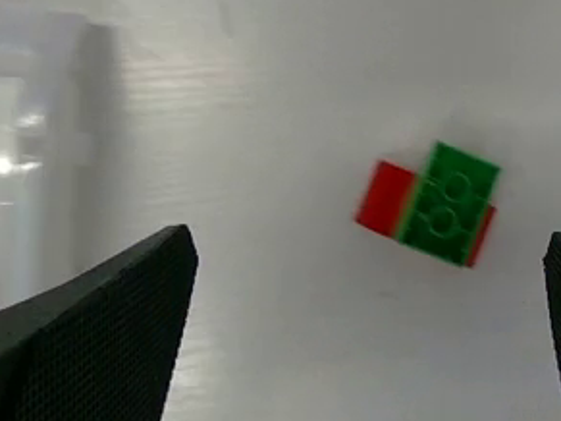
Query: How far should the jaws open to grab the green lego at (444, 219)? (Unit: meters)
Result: About 0.035 meters
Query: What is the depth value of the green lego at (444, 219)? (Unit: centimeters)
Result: About 33.2 centimeters
